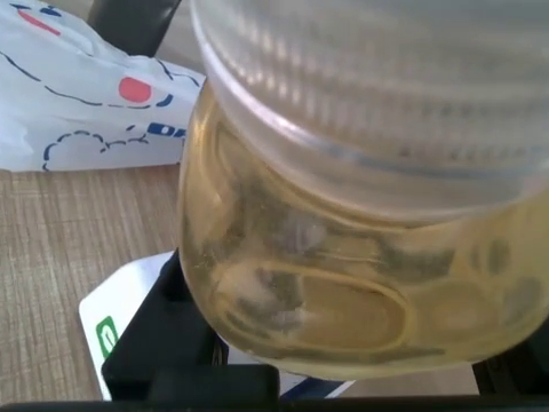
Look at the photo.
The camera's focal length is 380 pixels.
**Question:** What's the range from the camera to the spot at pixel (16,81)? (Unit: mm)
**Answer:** 162 mm.

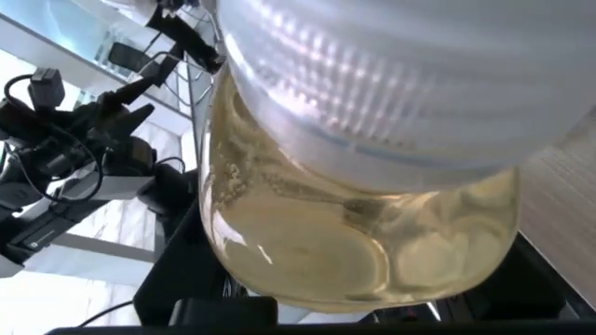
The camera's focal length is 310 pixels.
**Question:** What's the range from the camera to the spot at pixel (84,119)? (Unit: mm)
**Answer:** 436 mm.

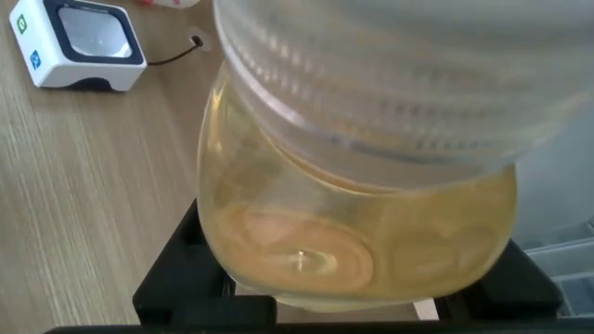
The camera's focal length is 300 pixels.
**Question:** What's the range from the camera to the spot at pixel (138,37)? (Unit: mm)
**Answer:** 507 mm.

